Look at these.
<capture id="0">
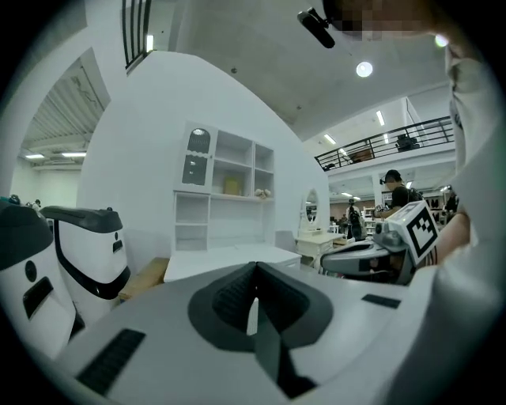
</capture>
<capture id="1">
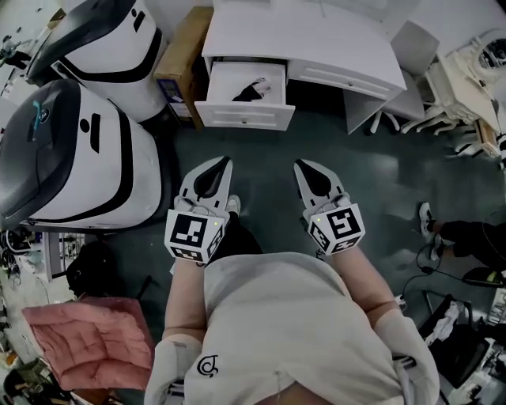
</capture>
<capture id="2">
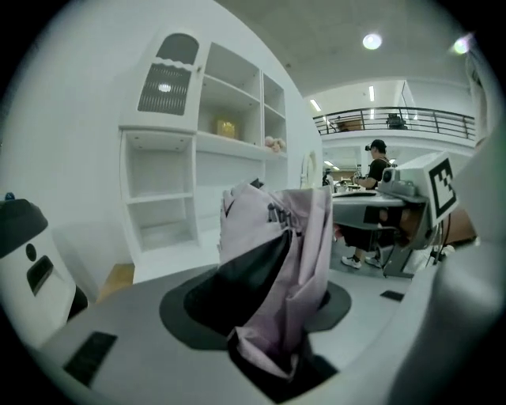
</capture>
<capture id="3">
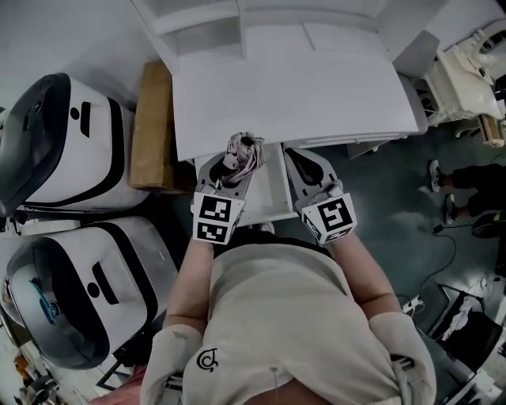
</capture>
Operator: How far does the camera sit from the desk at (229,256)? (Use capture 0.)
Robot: About 2.9 ft.
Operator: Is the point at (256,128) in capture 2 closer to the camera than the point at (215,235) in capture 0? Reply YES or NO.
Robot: YES.
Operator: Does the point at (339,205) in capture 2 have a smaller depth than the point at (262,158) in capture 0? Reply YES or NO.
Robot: YES.
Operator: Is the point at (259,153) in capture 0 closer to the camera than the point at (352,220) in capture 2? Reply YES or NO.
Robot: NO.
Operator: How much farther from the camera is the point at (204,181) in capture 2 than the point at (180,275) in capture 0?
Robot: 0.6 ft.
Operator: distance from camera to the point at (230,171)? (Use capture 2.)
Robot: About 2.7 ft.
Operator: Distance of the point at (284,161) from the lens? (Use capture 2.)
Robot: About 2.9 ft.
